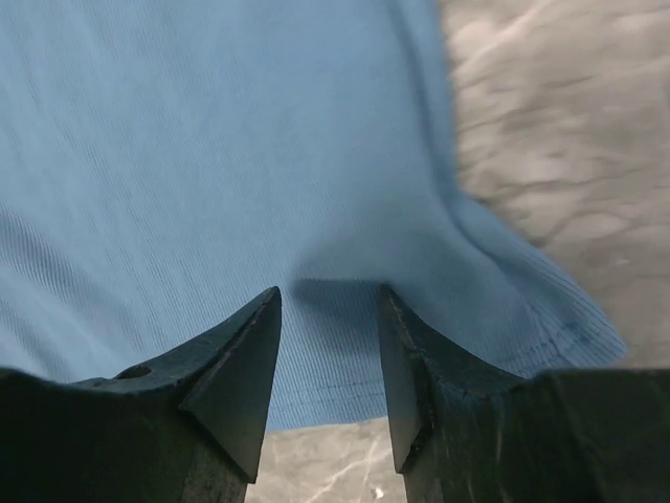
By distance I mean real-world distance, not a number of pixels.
Going straight from the point at column 109, row 139 to the point at column 336, row 103 covers 0.097 m.
When the point at column 313, row 99 and the point at column 206, row 485 are compared by distance to the camera, the closer is the point at column 206, row 485.
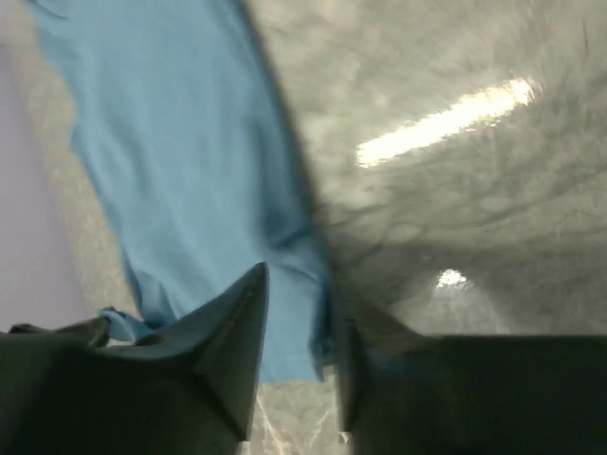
Going straight from the point at column 417, row 59 to the point at column 223, row 176 covers 0.155 m.
When the point at column 417, row 59 and the point at column 306, row 323 are compared by distance to the camera, the closer is the point at column 417, row 59.
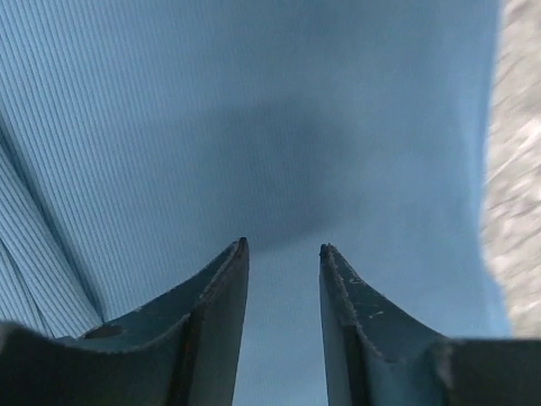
Going straight from the point at column 398, row 258 to the point at column 203, row 41 covers 0.132 m.
When the point at column 398, row 258 and the point at column 248, row 36 are compared by distance to the camera, the closer is the point at column 248, row 36.
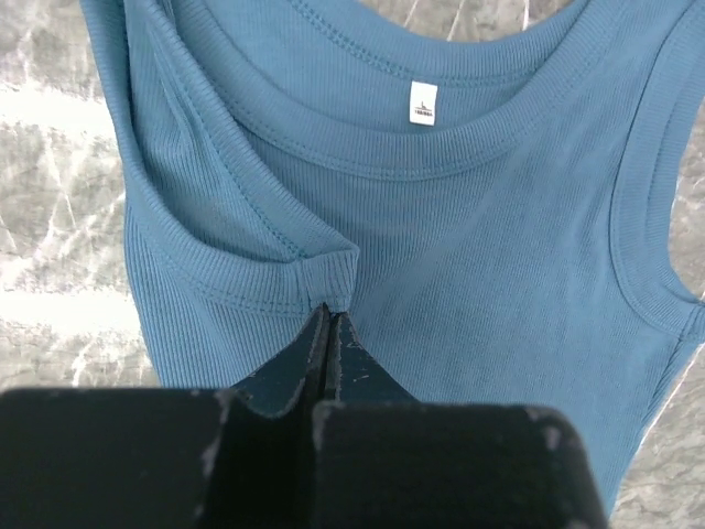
Going straight from the point at column 345, row 82 to the point at column 306, row 314 covers 0.093 m.
When the point at column 280, row 402 and the point at column 345, row 82 are compared by distance to the camera, the closer is the point at column 280, row 402.
